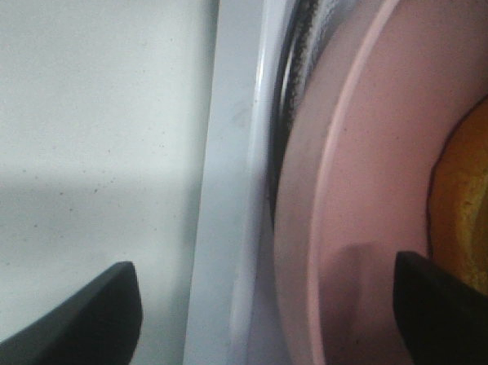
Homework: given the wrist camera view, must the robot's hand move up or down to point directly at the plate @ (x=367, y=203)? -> up
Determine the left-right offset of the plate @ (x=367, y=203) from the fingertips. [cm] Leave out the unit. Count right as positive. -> +3.7
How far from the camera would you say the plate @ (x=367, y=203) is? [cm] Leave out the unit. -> 14.2
